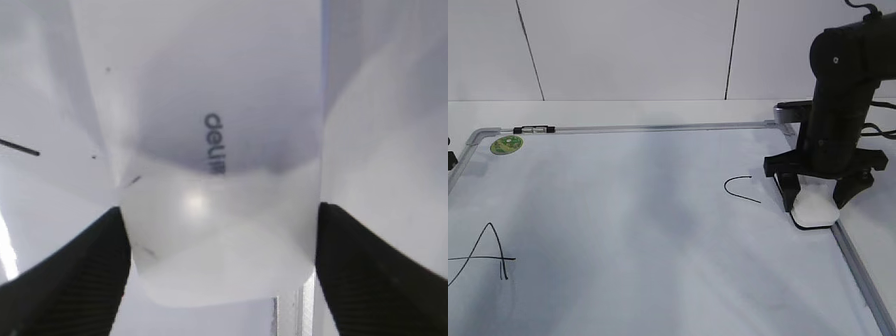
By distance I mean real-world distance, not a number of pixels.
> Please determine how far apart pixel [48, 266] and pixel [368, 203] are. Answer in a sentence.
Between pixel [48, 266] and pixel [368, 203], the distance is 5 in.
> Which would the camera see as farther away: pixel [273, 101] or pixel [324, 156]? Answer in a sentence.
Of pixel [273, 101] and pixel [324, 156], the more distant from the viewpoint is pixel [324, 156].
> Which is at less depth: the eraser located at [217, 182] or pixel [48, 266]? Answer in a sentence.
Between the eraser located at [217, 182] and pixel [48, 266], the one more in the foreground is pixel [48, 266].
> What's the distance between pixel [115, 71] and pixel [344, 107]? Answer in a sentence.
The distance separating pixel [115, 71] and pixel [344, 107] is roughly 4 in.
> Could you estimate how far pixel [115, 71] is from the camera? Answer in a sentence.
Measured from the camera, pixel [115, 71] is 4 in away.
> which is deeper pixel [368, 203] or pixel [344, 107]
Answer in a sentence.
Measured from the camera, the farther of pixel [368, 203] and pixel [344, 107] is pixel [368, 203].
